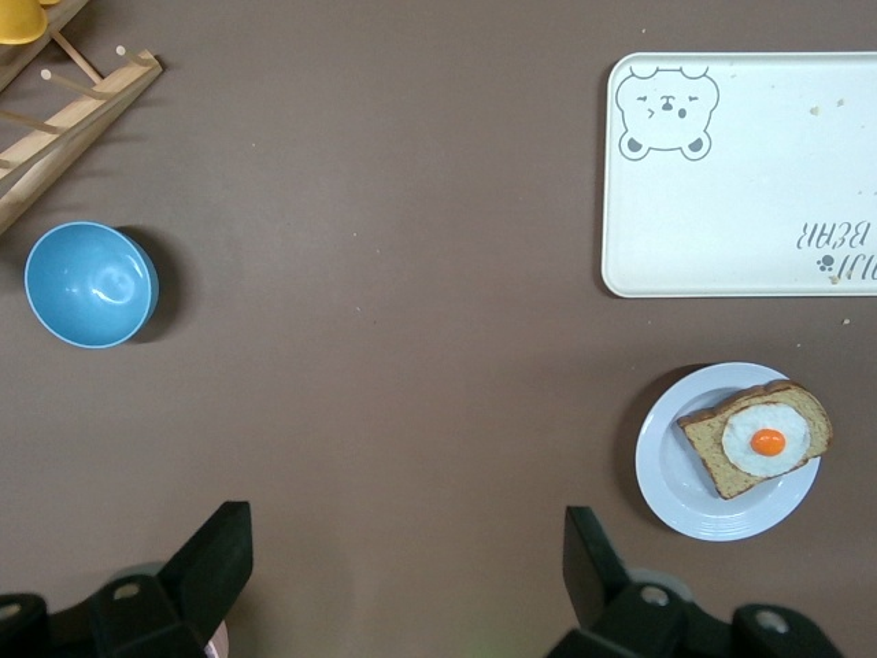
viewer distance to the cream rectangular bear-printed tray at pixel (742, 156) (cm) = 59.9
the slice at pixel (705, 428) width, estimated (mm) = 98
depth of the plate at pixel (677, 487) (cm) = 63.9
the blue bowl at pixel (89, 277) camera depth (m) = 0.596
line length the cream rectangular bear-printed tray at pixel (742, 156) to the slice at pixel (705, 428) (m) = 0.311
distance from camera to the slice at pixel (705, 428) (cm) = 59.3
